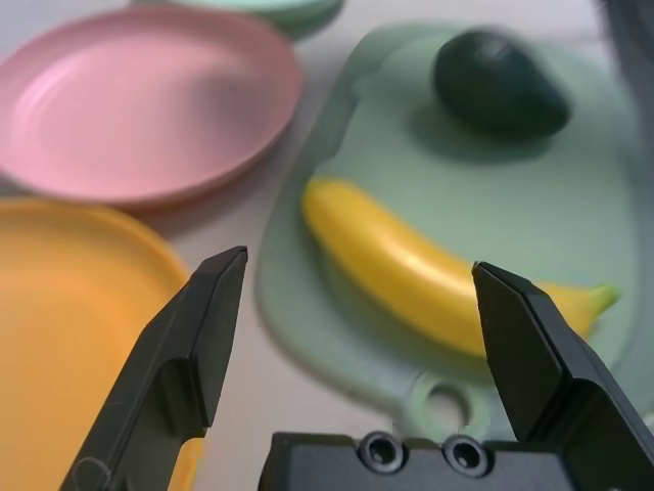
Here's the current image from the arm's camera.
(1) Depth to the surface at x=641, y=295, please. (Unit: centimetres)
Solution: The distance from the camera to the surface at x=641, y=295 is 20.6 centimetres.
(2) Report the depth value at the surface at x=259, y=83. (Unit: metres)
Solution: In camera coordinates, the surface at x=259, y=83 has a depth of 0.287 metres.
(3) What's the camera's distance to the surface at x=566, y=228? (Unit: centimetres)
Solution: The z-distance from the camera to the surface at x=566, y=228 is 23.0 centimetres.
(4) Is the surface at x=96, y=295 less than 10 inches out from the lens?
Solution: Yep.
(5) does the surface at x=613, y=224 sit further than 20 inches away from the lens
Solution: Nope.
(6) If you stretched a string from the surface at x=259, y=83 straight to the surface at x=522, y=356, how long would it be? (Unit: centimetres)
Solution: The distance from the surface at x=259, y=83 to the surface at x=522, y=356 is 25.8 centimetres.
